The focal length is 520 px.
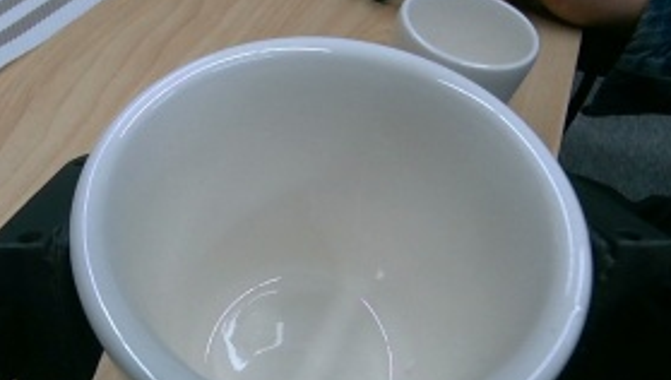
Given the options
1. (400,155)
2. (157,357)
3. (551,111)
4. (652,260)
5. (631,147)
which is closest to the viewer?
(157,357)

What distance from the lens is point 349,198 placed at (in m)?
0.112

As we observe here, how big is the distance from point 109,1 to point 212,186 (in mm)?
271

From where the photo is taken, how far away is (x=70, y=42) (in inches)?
11.17

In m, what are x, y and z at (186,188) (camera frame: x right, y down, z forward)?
(-0.028, 0.000, 0.095)

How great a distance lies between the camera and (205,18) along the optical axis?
12.62 inches

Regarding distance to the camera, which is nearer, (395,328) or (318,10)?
(395,328)

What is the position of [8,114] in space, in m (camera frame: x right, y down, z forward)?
(-0.163, -0.038, 0.243)

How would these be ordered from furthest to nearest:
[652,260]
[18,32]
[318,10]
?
[318,10], [18,32], [652,260]

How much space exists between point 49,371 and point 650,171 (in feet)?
4.774

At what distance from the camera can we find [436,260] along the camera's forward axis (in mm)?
106

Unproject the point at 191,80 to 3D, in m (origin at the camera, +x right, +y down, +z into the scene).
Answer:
(-0.025, -0.019, 0.089)

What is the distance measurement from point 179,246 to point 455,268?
0.173ft

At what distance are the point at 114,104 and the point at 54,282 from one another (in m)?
0.215

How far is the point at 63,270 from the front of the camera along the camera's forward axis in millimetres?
69

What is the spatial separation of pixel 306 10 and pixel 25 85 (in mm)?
180

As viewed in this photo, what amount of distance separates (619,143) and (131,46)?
132.8 centimetres

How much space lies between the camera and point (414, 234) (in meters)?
0.109

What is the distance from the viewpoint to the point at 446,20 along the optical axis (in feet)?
0.823

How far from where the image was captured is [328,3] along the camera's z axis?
1.169ft

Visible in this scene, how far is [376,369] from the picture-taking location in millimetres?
114

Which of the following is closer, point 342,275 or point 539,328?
point 539,328

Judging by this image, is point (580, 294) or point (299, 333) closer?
point (580, 294)
